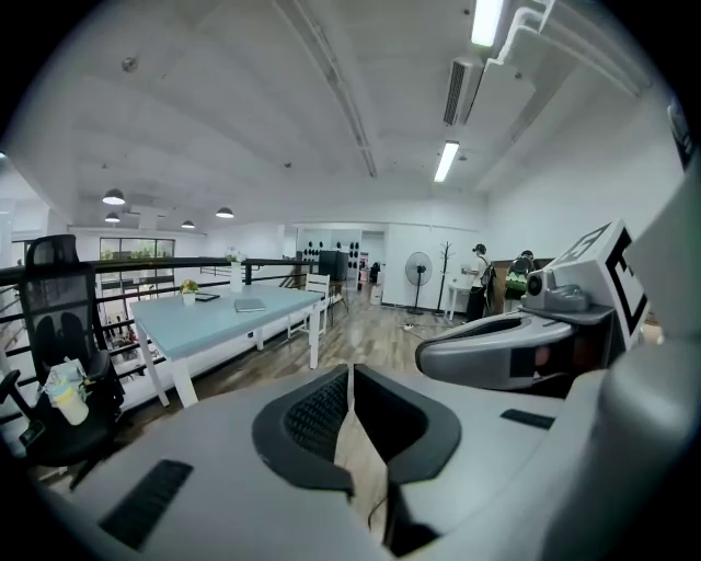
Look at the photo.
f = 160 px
notebook visible = 1
estimated 3D distance, pixel (406, 170) to the table at (209, 325) (metres) = 4.64
